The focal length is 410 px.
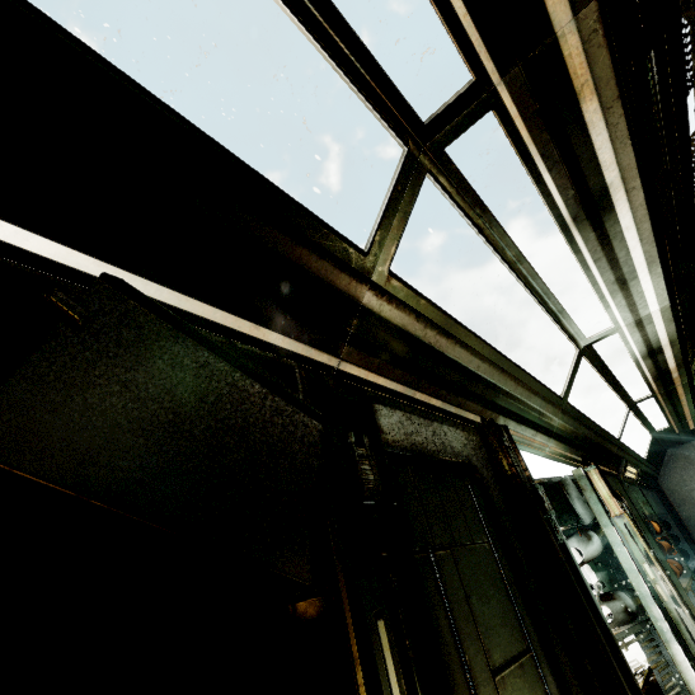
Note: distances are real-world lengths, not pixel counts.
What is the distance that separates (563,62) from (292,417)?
2.05 m

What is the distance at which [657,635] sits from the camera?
5.34 m

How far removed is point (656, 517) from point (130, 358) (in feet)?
38.0

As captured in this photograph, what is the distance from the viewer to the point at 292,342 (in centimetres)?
180

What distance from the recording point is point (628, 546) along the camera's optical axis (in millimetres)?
5589

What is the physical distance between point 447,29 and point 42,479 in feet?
6.83

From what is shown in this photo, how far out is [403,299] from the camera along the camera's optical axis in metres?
2.26

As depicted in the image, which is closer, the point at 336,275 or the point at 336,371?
the point at 336,275

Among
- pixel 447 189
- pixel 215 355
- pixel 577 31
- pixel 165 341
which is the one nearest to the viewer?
pixel 165 341

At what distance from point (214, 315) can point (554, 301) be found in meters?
3.25

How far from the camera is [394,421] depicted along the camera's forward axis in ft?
7.47

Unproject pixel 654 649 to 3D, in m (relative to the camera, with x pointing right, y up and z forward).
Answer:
(3.84, -3.77, 5.36)

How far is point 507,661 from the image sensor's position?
1.99 m

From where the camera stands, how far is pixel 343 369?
6.77 feet

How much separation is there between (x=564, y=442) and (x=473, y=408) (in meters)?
2.58

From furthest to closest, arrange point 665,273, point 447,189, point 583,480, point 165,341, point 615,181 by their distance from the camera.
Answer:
point 583,480 → point 665,273 → point 615,181 → point 447,189 → point 165,341

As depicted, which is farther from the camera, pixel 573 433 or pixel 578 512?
pixel 578 512

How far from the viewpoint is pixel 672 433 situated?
1047 cm

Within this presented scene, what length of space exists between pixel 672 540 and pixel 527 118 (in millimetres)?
10952

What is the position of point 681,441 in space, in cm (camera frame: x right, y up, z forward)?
(939, -261, 1176)

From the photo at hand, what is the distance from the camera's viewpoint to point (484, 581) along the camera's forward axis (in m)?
2.20

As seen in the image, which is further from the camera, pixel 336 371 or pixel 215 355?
pixel 336 371

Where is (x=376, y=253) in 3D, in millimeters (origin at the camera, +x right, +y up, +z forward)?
(144, 480, 2035)
